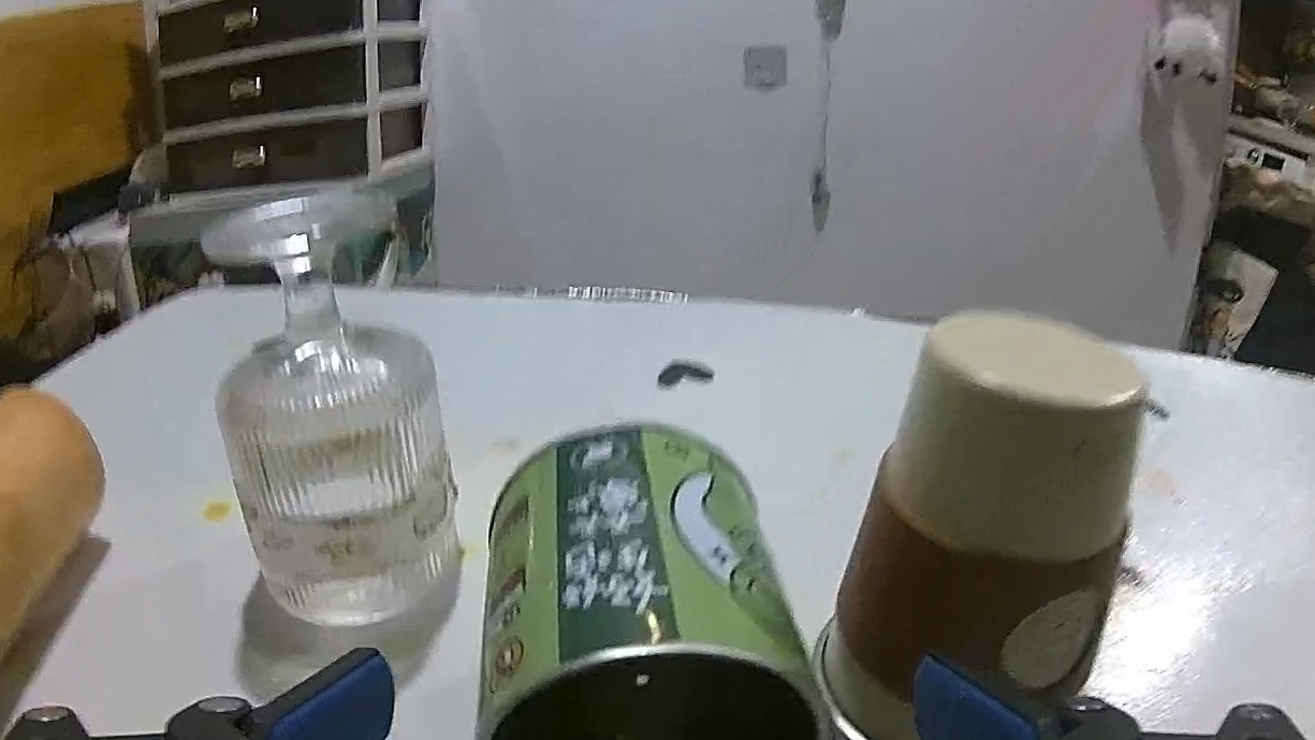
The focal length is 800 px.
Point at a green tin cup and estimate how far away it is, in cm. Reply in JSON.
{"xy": [654, 560], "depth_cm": 15.3}
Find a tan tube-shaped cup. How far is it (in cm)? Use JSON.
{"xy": [988, 550], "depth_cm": 16.4}
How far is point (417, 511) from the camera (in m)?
0.237
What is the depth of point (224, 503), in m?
0.297
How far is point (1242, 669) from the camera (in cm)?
21.0
